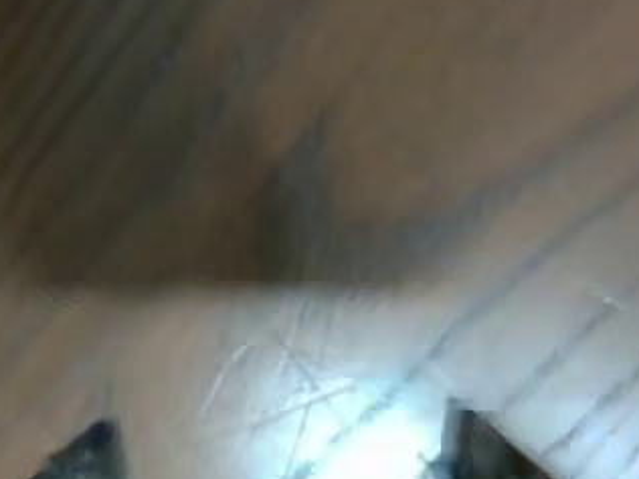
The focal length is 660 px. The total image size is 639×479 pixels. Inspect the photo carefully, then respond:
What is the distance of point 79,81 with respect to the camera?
13.8 cm

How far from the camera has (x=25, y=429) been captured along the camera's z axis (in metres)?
0.148

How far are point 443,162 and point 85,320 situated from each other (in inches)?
3.40

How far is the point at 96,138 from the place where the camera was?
0.457 feet

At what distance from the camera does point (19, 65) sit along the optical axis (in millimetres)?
137

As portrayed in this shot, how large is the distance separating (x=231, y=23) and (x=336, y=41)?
2.2 cm

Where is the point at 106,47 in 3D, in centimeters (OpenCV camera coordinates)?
(-4.5, -4.1, 13.7)

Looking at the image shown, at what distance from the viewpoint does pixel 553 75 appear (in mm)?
141

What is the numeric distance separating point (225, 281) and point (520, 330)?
66 millimetres

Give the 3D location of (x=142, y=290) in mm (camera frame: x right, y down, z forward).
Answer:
(-40, 11, 144)

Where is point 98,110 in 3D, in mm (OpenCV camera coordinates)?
(-48, -28, 138)

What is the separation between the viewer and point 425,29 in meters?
0.139

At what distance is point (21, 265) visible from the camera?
14.2cm

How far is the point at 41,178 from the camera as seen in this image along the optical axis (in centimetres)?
14.0

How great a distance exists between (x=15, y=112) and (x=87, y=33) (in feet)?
0.076

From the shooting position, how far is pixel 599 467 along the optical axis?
0.153m

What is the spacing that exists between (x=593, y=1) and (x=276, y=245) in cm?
8.3
